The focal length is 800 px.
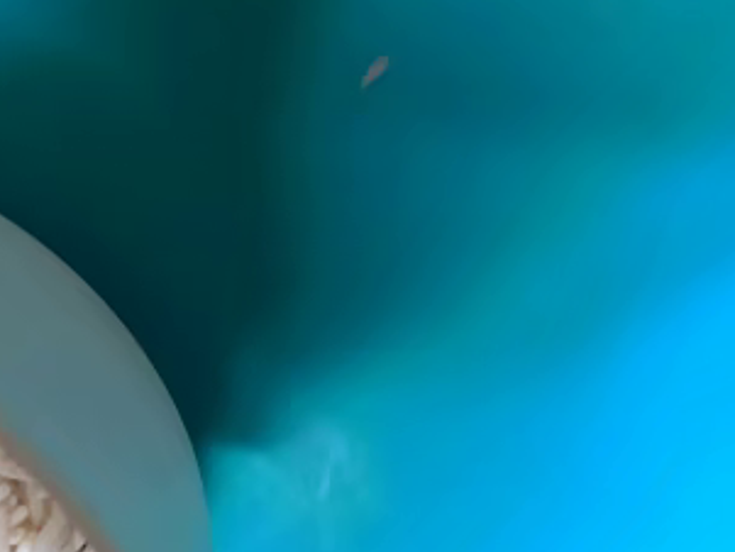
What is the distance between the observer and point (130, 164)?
3.59 inches

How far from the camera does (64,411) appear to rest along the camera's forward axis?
0.069 meters

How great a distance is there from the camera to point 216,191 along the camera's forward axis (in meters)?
0.093

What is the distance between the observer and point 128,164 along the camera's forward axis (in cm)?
9.1

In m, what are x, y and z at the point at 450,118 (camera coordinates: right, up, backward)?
(0.009, 0.017, -0.093)

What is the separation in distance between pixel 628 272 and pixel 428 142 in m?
0.030

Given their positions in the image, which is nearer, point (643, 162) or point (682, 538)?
point (643, 162)

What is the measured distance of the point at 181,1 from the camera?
85 millimetres

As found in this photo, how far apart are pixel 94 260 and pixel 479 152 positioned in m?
0.047

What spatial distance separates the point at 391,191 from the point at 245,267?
2.0 cm

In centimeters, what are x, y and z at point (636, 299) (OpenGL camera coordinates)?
(3.2, -0.3, -10.4)

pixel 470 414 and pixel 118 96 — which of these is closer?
pixel 118 96

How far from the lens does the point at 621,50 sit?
0.092m

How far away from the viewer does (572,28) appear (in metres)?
0.091

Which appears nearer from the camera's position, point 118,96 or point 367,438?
point 118,96

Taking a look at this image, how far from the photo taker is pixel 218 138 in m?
0.091

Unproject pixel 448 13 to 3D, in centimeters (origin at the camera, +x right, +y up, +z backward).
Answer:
(0.8, 2.8, -8.9)

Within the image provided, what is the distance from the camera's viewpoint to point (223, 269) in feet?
0.319

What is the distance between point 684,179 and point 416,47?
3.4cm

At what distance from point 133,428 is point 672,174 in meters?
0.067

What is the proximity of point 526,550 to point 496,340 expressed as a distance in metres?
0.035
